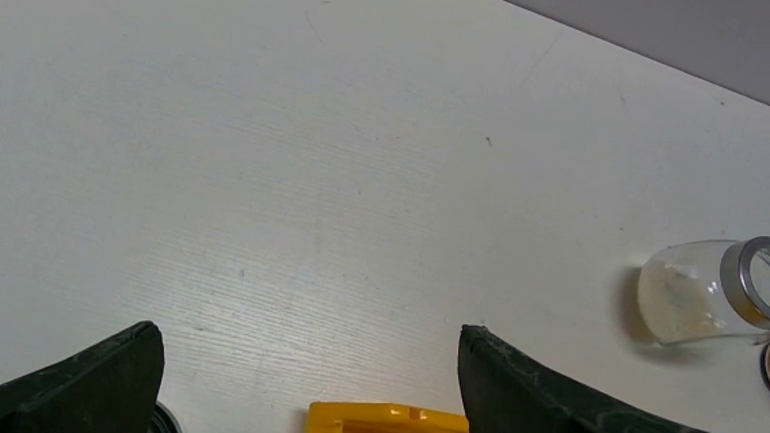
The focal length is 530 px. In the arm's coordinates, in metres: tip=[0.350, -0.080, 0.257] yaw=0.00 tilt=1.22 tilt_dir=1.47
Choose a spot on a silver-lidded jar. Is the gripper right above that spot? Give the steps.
Silver-lidded jar: at (704, 289)
Where the gripper would land: (228, 404)
Gap right in the picture: about 0.346 m
Gap up in the picture: about 0.088 m
Picture right, in the arm's axes = (cos(yaw), sin(yaw)) = (cos(0.00), sin(0.00)) = (1.000, 0.000)
Picture up, in the arm's axes = (-sin(yaw), cos(yaw)) = (0.000, 1.000)
Move = gap right * picture right + gap up * picture up = 0.346 * (1.000, 0.000) + 0.088 * (0.000, 1.000) = (0.346, 0.088) m
Target = tip + move = (0.350, -0.080) + (0.346, 0.088) = (0.696, 0.008) m
Length of the move = sqrt(0.346^2 + 0.088^2) = 0.357 m
Lined up (within 0.02 m)? 0.357 >= 0.02, so no
